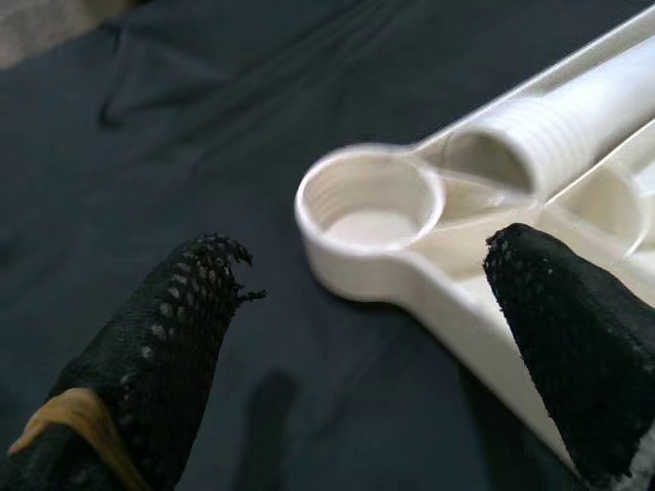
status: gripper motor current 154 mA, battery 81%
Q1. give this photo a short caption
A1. gripper reaching toward a white plastic part

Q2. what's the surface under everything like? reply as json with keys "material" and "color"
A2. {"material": "cloth", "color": "dark blue-grey"}

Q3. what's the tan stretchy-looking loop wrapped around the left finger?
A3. a rubber band

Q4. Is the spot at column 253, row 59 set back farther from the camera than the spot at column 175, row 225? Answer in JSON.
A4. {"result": true}

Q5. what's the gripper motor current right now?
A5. 154 mA

